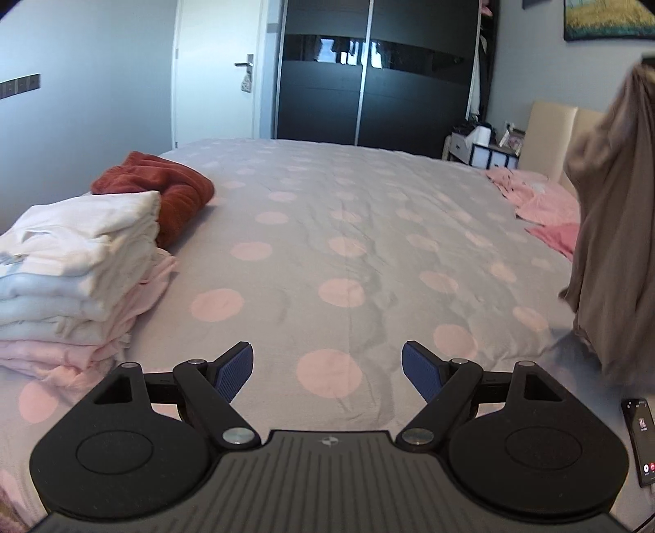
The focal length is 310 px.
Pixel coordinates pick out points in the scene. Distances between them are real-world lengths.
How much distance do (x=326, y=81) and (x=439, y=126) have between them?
0.970 m

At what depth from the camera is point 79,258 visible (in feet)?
0.678

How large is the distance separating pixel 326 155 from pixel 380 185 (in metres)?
0.428

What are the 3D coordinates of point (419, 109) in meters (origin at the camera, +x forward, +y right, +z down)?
(2.092, 0.710, -1.310)

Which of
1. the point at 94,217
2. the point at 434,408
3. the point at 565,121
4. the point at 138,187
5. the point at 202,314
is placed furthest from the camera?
the point at 565,121

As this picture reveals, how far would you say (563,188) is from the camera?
3.415 ft

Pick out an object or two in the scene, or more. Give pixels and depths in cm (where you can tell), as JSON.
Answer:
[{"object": "beige headboard", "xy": [552, 135], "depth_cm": 113.0}, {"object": "rust-red garment", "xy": [163, 184]}, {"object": "phone", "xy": [641, 441]}]

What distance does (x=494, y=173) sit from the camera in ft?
4.156

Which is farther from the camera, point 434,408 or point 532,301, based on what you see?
point 532,301

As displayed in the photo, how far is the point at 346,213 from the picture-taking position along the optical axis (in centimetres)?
70.3

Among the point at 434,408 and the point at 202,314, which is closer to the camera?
the point at 434,408

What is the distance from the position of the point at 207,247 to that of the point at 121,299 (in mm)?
224

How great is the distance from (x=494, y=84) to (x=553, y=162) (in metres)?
1.242

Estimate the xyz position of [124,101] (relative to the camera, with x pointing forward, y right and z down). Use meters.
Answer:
(1.498, -1.425, -1.199)

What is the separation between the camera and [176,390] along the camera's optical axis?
8.5 centimetres

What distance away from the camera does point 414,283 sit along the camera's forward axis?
485mm

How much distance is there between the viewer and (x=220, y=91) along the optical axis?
205.9 centimetres

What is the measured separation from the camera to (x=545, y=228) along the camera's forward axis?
0.760 metres
